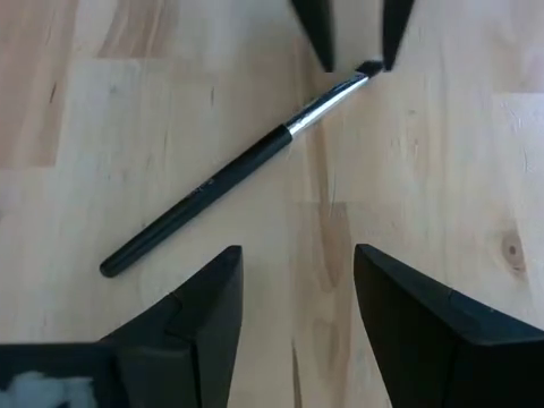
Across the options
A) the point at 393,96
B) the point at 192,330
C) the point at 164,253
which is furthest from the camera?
the point at 393,96

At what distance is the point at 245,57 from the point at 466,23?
0.333ft

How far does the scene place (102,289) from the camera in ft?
0.419

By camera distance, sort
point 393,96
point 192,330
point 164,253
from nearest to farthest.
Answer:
1. point 192,330
2. point 164,253
3. point 393,96

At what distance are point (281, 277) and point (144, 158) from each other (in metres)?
0.069

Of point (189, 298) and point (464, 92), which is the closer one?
point (189, 298)

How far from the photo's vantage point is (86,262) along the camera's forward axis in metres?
0.130

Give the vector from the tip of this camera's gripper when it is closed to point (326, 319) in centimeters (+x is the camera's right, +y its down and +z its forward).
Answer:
(0.9, 2.2, 1.9)

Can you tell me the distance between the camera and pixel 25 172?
13.8 centimetres

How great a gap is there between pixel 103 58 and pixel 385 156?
0.124 metres

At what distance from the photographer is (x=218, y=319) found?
2.79 inches

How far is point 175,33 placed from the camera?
0.517 feet

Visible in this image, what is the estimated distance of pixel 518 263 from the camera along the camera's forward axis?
0.135 metres

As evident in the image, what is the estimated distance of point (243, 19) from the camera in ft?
0.526

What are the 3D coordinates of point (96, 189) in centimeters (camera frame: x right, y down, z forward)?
(-6.6, -0.5, 13.7)

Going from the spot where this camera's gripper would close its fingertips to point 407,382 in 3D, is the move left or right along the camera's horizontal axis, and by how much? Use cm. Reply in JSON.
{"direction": "right", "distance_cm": 1.8}

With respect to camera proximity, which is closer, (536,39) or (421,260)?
(421,260)

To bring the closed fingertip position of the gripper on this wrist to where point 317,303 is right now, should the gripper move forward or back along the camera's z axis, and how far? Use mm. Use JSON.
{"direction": "forward", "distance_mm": 20}

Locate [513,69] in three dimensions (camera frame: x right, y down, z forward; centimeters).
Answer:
(10.5, -5.8, 15.8)

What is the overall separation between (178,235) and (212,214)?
0.56 inches

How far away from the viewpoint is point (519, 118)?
0.152 meters

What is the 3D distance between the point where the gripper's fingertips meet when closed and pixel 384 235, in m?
0.042

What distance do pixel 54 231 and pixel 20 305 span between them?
2.7cm

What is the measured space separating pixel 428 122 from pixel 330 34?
0.054 meters

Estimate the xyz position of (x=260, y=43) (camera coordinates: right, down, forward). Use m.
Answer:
(-0.005, -0.069, 0.157)

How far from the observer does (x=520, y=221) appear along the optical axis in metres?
0.140
